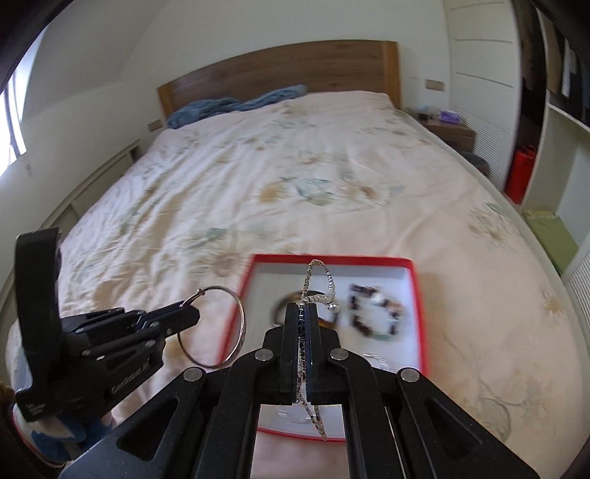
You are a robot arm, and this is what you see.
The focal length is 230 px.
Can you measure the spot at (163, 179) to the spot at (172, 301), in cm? around 61.7 cm
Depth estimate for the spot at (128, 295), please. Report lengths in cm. around 32.8 cm
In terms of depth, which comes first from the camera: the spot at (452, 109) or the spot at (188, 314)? the spot at (188, 314)
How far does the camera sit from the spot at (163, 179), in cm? around 70.9 cm
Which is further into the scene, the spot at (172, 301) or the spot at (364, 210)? the spot at (364, 210)
